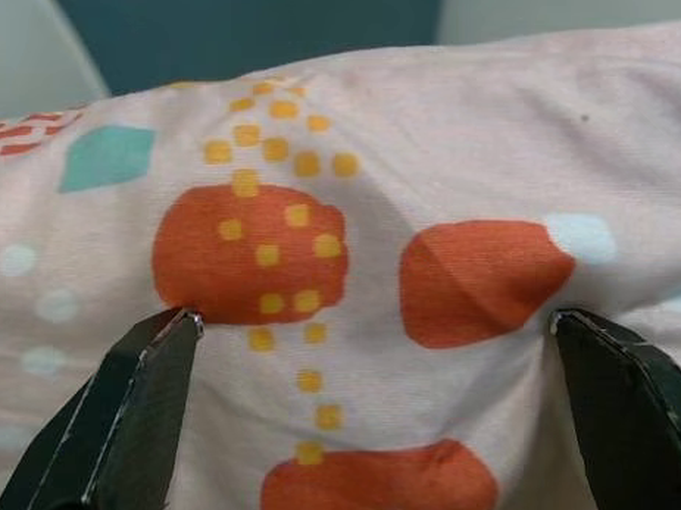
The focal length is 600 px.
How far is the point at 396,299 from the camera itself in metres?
0.10

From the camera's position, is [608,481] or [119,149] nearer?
[608,481]

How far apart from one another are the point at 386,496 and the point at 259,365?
1.25 inches

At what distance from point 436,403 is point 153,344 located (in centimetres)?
4.9

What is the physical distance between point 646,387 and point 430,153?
0.05 m

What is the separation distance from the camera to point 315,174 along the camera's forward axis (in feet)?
0.34

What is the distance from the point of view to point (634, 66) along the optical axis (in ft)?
0.36

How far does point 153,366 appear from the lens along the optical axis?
8.7cm

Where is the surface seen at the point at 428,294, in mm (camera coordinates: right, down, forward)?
(15, 7, 101)

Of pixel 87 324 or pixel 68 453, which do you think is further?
pixel 87 324

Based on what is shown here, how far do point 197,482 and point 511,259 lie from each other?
0.07m

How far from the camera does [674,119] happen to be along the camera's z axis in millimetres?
107

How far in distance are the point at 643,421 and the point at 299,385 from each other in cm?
5.4

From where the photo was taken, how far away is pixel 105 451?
0.07 metres

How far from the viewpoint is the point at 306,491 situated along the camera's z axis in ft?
0.35

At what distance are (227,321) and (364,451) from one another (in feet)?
0.11

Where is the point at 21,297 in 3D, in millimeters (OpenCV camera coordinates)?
(-57, 8, 107)

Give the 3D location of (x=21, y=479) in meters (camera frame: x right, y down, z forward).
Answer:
(-0.037, 0.026, 0.068)

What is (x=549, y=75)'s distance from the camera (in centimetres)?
11.0

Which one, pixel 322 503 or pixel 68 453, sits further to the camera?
pixel 322 503

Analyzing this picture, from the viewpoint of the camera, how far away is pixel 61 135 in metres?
0.12
